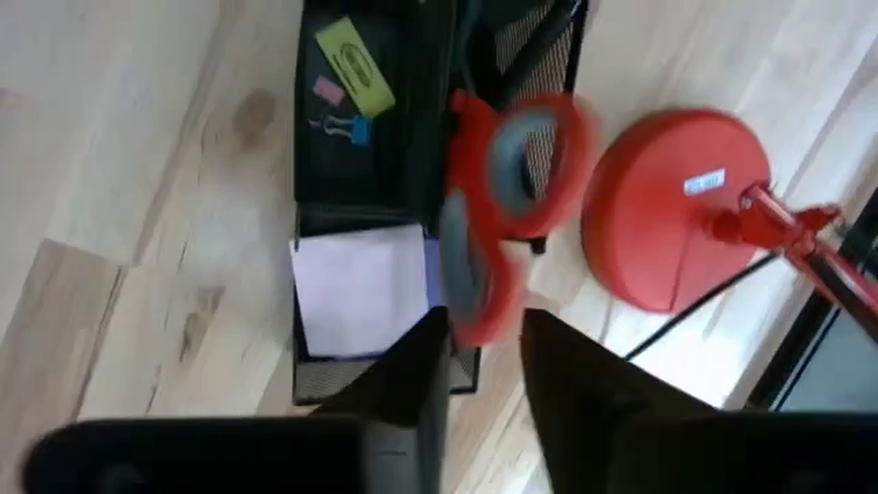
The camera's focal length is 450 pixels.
**how far in front of the tool tip is the black organizer seen at (366, 187), along the approach
Report lengths in cm.**
16.2 cm

**I need to line up with the black organizer seen at (366, 187). How far sideways, in cm?**
5.8 cm left

